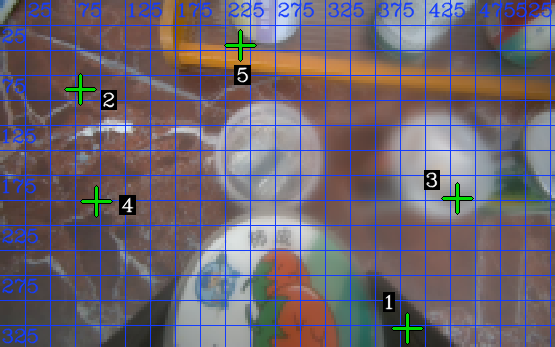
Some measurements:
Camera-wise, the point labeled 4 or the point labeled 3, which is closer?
That's the point labeled 3.
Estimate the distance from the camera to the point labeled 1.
The point labeled 1 sits about 6.3 cm away.
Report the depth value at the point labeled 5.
Looks like 21.2 cm.
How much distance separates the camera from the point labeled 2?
18.7 cm.
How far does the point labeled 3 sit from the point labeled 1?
It comes to 10.7 cm.
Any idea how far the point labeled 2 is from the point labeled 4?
roughly 10.6 cm
